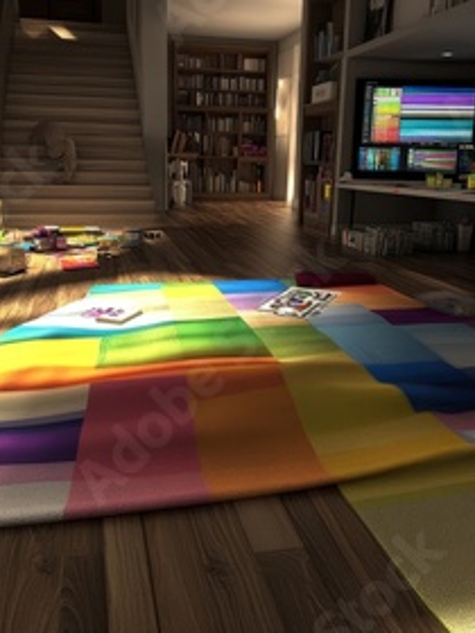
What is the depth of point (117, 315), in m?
2.596
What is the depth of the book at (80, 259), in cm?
388.2
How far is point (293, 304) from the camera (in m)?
2.787
